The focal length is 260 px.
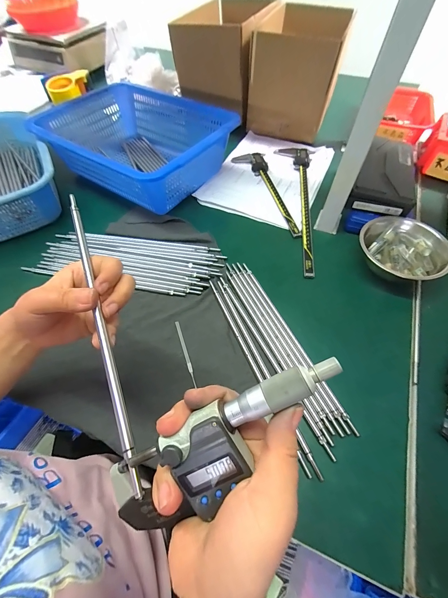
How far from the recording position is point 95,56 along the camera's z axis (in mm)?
778

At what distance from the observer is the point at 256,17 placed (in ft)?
1.83

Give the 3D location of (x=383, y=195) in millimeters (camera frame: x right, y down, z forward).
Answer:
(259, -169, 429)

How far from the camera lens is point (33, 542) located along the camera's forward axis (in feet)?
0.57

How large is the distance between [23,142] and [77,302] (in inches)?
22.73

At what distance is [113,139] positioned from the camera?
61.4 centimetres

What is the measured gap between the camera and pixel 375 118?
1.092 feet

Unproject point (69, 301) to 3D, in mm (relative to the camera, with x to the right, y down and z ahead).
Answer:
(-124, 2, 212)

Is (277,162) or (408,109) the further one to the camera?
(408,109)

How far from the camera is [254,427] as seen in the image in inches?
6.43

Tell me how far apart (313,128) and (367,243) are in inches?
13.67

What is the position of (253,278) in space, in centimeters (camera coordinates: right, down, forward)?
(4.8, -3.3, 42.8)

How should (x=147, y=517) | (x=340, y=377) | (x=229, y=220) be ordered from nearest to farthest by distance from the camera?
(x=147, y=517)
(x=340, y=377)
(x=229, y=220)

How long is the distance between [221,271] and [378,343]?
254 millimetres

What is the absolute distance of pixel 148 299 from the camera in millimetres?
407

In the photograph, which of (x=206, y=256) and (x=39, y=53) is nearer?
(x=206, y=256)

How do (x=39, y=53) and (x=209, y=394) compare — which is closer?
(x=209, y=394)

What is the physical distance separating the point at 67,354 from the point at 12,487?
6.90 inches

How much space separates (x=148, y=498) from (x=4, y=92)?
101.0 cm

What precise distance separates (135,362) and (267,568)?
280 millimetres

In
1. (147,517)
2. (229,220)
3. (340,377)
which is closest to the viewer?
(147,517)

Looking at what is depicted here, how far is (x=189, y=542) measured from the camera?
0.479 feet

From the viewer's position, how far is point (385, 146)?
0.50 metres
